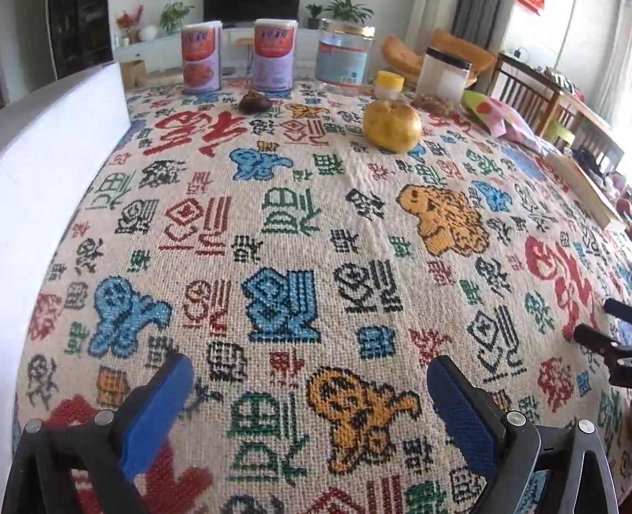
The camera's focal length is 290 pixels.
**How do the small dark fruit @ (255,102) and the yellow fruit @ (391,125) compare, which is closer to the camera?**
The yellow fruit sits closer.

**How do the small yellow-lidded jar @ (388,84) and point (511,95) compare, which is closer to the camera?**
The small yellow-lidded jar @ (388,84) sits closer.

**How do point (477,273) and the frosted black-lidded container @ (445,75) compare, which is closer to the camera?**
Point (477,273) sits closer.

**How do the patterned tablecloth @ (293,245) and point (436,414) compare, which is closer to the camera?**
Point (436,414) sits closer.

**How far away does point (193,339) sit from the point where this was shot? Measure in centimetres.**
Roughly 14.6 centimetres.

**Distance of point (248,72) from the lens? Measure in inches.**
The depth is 80.6 inches.

